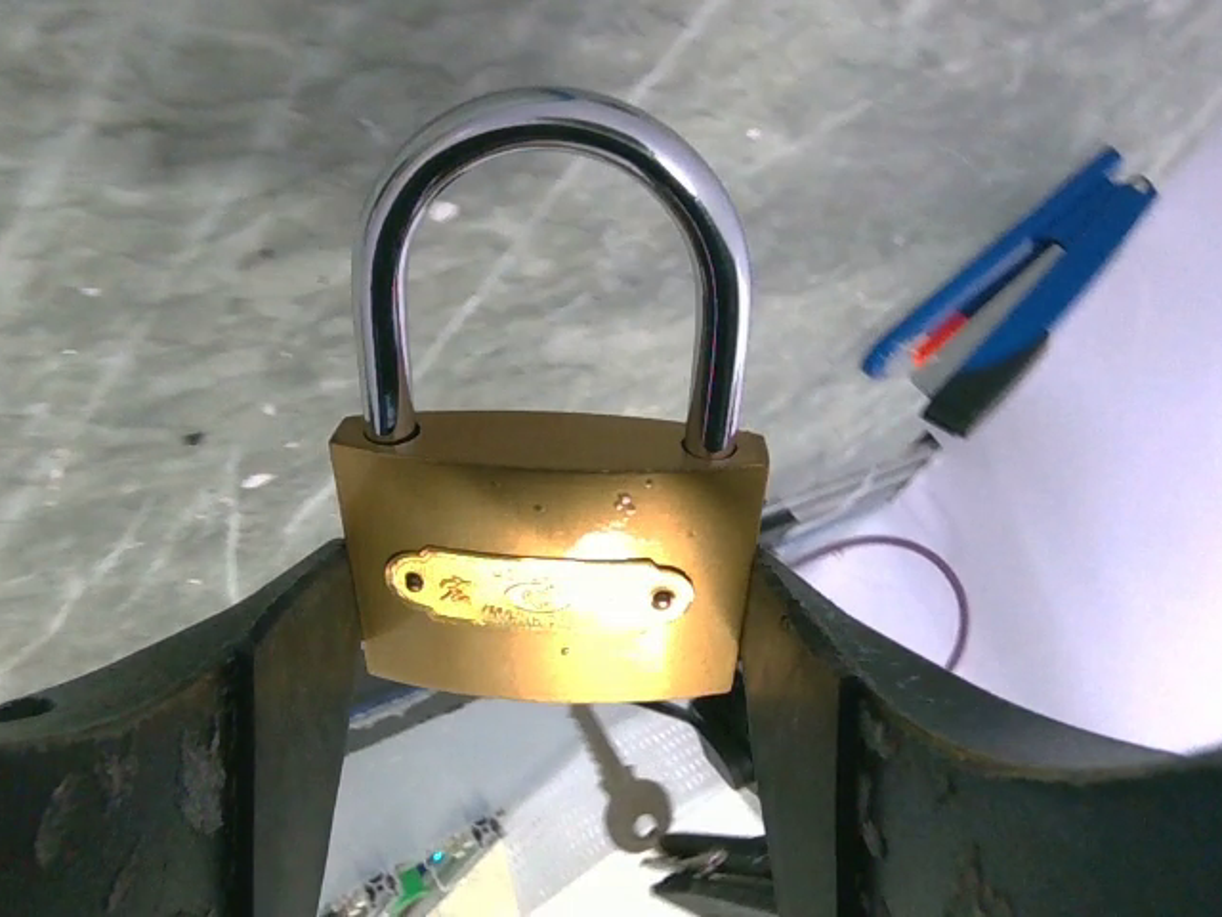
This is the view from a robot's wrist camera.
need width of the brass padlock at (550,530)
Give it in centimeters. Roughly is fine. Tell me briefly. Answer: From the image, the width of the brass padlock at (550,530) is estimated at 5 cm.
